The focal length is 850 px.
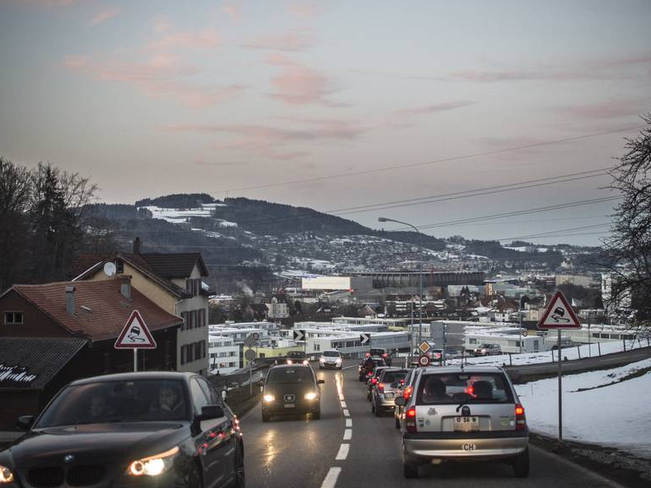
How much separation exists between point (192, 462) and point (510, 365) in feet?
220

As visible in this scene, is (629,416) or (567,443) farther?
(629,416)

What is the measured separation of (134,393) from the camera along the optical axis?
29.9ft

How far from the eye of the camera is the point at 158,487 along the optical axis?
744cm

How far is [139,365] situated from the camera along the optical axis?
168ft

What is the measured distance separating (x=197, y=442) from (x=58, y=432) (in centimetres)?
133

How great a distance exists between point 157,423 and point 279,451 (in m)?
8.36

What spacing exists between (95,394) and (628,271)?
752 inches

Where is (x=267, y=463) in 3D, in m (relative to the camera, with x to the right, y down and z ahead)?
(-0.99, 3.74, 14.44)

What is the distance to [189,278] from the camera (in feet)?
214

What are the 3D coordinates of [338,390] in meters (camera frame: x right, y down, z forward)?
(0.79, 8.70, 50.23)

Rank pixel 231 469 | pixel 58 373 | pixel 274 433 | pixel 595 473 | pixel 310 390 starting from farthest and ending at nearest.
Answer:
1. pixel 58 373
2. pixel 310 390
3. pixel 274 433
4. pixel 595 473
5. pixel 231 469

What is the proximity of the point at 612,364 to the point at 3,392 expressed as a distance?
4563 centimetres

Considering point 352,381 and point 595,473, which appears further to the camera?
point 352,381

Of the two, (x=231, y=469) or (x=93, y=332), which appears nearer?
(x=231, y=469)

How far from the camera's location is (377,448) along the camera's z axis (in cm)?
1714

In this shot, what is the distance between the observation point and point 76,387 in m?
9.29

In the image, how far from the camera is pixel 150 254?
69375mm

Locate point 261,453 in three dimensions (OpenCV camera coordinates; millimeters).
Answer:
(-1248, 4080, 16544)

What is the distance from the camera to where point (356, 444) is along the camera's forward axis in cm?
1785

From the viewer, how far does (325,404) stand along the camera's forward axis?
38351mm

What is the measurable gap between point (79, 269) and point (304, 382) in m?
40.6

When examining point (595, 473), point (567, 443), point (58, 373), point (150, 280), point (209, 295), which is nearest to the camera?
point (595, 473)
